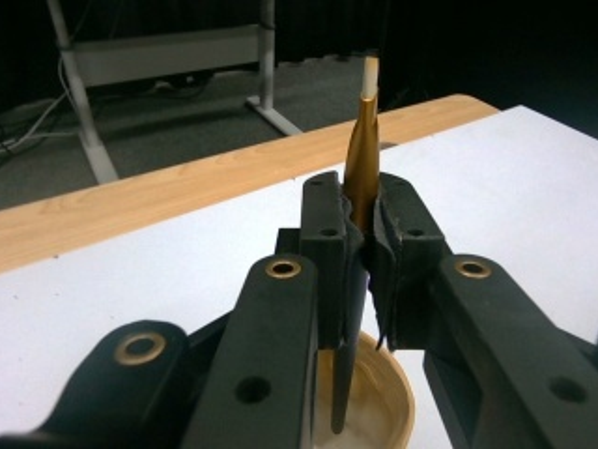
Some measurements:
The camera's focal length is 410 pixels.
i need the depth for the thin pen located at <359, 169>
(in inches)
It's 4.2 inches away.

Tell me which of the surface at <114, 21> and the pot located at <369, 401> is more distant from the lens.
The surface at <114, 21> is further away.

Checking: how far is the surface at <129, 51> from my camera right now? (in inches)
Estimated at 59.4 inches.

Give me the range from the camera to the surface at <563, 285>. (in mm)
Somewhere near 303 millimetres.

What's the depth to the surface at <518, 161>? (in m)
That's 0.446 metres.

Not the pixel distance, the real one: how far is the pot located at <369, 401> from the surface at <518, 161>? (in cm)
38.2 centimetres

